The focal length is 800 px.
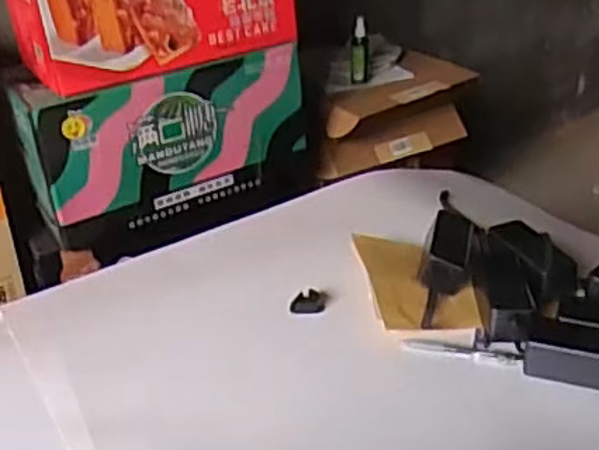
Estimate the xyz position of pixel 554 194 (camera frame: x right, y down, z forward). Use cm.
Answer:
(70.3, -8.3, 217.8)

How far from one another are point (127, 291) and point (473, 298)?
0.472 meters

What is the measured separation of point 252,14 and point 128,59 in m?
0.227

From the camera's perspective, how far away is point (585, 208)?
2131mm

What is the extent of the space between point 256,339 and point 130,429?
19.5 centimetres

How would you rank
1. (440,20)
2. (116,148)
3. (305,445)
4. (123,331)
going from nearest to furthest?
(305,445) < (123,331) < (116,148) < (440,20)

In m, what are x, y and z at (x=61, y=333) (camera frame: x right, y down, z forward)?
(-0.300, 0.137, 1.016)

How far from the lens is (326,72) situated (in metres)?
1.749

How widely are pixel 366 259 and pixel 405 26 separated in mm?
1041

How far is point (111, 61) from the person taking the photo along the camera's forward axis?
1282 millimetres

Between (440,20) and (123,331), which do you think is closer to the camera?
(123,331)

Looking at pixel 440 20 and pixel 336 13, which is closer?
pixel 336 13

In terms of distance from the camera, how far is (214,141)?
142.4cm

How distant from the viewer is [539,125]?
241.7 cm

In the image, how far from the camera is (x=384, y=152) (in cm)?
171.4

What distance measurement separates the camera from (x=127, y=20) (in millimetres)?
1278

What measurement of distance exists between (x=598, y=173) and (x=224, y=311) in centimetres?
154.3

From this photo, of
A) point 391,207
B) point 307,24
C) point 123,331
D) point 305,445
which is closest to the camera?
point 305,445

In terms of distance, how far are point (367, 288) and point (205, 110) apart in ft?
1.821

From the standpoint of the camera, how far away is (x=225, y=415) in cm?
85.9

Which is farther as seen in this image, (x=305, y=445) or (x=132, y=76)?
(x=132, y=76)

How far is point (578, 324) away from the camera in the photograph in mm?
872

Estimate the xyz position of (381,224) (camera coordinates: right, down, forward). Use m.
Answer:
(0.121, -0.001, 1.170)
